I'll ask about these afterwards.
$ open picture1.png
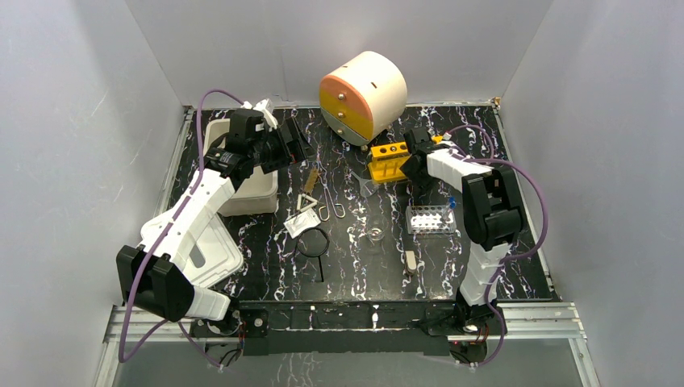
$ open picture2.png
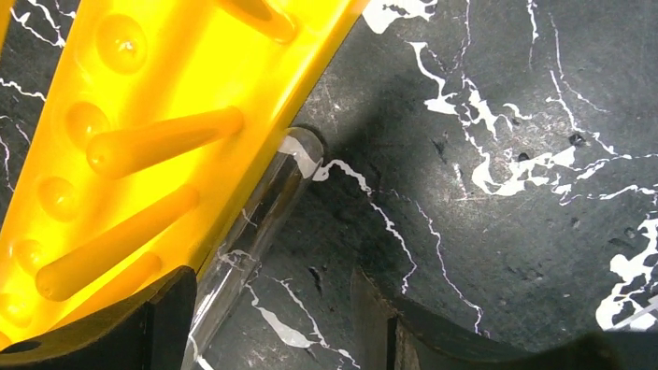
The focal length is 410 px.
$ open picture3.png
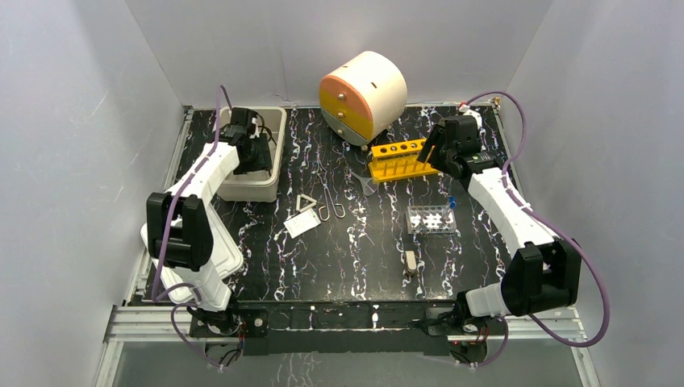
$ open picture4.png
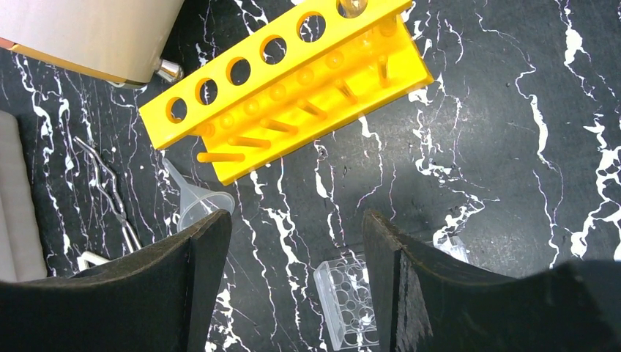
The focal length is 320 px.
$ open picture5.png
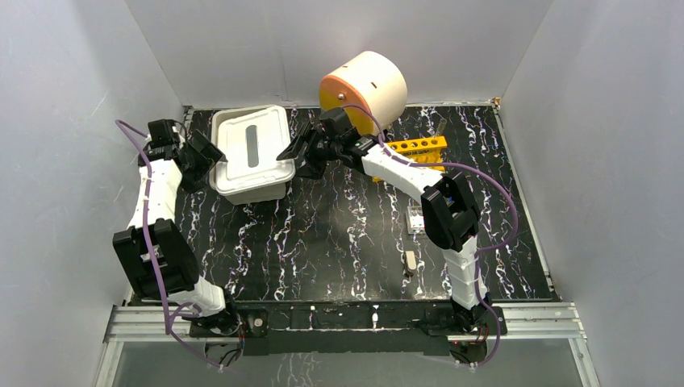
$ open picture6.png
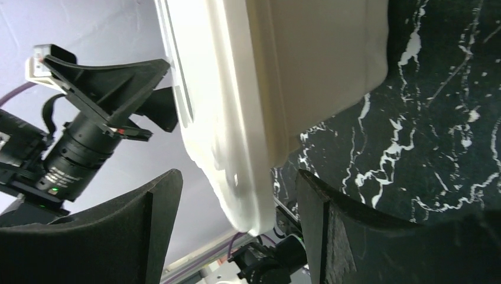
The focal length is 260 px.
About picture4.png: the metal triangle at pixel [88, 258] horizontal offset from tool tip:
left 280 millimetres
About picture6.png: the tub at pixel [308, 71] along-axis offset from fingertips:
57 millimetres
